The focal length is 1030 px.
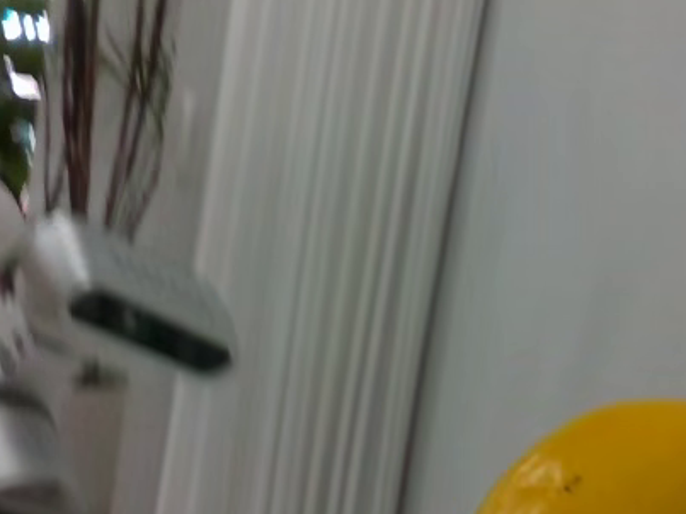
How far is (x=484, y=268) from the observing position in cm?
158.5

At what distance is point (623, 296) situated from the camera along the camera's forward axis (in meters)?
1.18

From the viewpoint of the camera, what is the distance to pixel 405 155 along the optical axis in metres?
1.70

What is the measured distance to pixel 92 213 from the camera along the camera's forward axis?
2016mm

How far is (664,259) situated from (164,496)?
0.92 m

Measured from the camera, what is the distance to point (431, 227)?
1746mm

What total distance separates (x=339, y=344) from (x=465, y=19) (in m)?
0.57

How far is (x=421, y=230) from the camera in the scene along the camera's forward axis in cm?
174.2

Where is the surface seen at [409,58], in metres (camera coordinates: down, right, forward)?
(-0.314, 0.104, 1.660)

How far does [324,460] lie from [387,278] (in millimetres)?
336

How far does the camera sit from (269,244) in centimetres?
164.2

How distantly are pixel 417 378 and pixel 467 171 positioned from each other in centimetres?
37.4

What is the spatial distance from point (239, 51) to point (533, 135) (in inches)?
17.65

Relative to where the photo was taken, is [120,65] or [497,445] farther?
[120,65]

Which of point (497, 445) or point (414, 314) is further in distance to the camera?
point (414, 314)

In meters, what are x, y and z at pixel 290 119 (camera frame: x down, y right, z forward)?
(-0.212, -0.082, 1.607)

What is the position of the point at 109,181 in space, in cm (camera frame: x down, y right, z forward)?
(-14.8, -45.5, 200.5)

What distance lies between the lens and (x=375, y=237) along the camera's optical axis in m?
1.72

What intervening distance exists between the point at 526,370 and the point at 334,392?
450 mm

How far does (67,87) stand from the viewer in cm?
191.4
